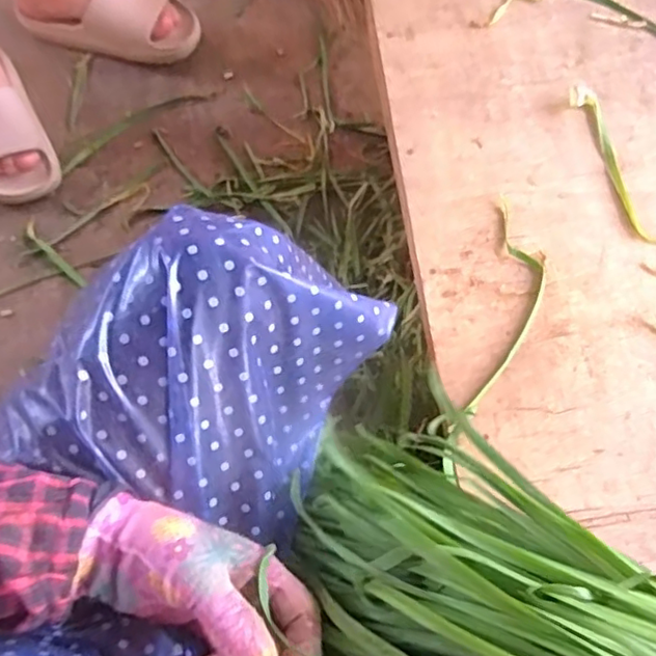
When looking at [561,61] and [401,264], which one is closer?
[561,61]

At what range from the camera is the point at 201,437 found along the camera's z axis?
38.3cm

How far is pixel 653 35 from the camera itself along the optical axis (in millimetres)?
599

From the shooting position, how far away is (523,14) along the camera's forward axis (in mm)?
626

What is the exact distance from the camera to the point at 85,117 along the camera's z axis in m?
0.982

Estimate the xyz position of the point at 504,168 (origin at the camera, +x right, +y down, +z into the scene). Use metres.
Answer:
(0.166, -0.144, 0.562)

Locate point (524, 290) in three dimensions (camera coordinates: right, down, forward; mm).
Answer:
(170, -31, 513)

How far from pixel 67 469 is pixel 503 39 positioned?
1.772 ft

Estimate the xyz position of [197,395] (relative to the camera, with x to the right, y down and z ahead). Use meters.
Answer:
(-0.070, 0.041, 0.375)

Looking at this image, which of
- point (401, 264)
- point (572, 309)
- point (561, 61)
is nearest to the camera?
point (572, 309)

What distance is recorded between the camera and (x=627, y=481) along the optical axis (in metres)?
0.446

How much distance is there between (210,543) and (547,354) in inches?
11.71

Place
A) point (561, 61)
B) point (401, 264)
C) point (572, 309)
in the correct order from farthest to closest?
point (401, 264) > point (561, 61) > point (572, 309)

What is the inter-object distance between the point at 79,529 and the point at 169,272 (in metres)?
0.141

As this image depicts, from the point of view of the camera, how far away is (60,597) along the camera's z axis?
1.115 ft

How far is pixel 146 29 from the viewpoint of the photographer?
3.107ft

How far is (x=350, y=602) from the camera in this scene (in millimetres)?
347

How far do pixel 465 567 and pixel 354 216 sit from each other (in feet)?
1.985

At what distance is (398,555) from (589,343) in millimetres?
267

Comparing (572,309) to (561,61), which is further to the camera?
(561,61)

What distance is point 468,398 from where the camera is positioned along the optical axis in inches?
19.07

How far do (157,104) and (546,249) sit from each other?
2.140 ft
